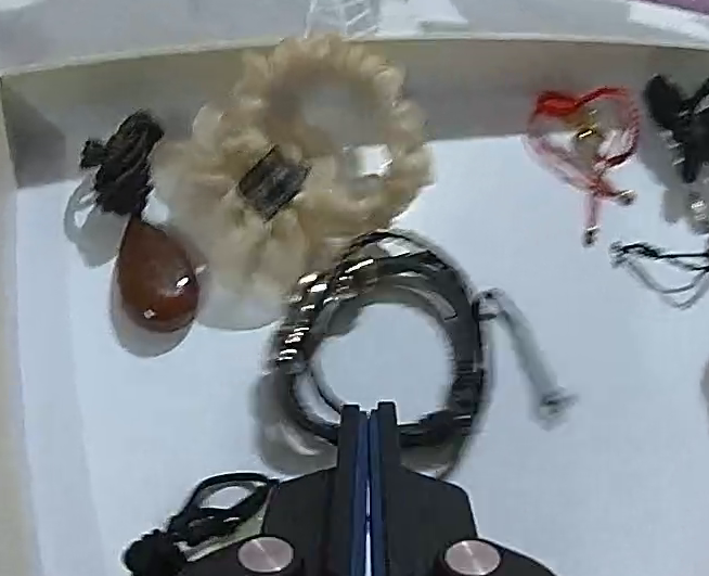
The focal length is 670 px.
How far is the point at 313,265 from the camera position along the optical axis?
197mm

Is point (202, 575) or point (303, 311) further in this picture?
point (303, 311)

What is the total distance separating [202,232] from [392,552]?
13.7cm

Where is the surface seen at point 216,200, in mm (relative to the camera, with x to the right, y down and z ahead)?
(-41, -26, 193)

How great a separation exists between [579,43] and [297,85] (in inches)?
4.63

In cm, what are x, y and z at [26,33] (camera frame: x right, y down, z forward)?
(-13.3, -10.1, 23.3)

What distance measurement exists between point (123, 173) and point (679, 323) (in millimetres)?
197

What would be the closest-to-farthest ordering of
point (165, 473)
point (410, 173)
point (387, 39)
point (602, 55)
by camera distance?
point (165, 473) < point (410, 173) < point (387, 39) < point (602, 55)

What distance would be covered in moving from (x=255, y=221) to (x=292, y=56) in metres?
0.05

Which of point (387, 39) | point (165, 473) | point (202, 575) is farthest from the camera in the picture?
point (387, 39)

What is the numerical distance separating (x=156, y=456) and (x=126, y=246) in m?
0.06

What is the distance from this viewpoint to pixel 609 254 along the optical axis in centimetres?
23.3

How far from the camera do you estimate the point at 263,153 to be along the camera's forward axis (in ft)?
0.65

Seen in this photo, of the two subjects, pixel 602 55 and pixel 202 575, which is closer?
pixel 202 575

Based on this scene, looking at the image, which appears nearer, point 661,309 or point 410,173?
point 410,173

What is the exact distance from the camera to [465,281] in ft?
0.67

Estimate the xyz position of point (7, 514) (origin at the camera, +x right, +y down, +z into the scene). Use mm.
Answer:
(-84, 55, 140)

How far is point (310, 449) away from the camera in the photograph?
18.2 centimetres

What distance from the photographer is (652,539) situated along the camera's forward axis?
0.18m

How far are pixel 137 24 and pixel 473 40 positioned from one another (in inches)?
5.26

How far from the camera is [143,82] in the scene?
201mm

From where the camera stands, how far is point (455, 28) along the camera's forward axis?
27.4cm

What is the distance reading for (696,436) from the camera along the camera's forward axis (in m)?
0.20
